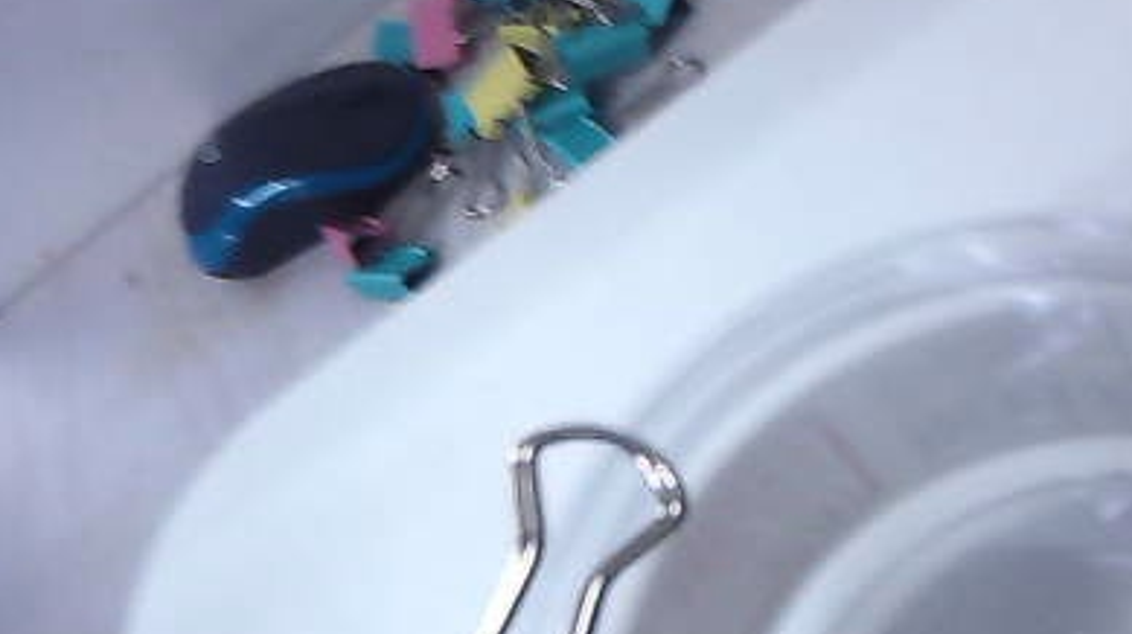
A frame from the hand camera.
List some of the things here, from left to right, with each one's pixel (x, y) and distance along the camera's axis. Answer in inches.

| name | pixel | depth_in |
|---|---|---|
| black computer mouse | [330, 146] | 16.6 |
| pink binder clip | [341, 237] | 16.7 |
| teal binder clip | [391, 39] | 18.4 |
| teal binder clip | [391, 277] | 15.8 |
| teal binder clip | [458, 120] | 16.8 |
| teal binder clip | [557, 109] | 15.5 |
| teal binder clip | [577, 141] | 15.2 |
| teal binder clip | [603, 50] | 15.5 |

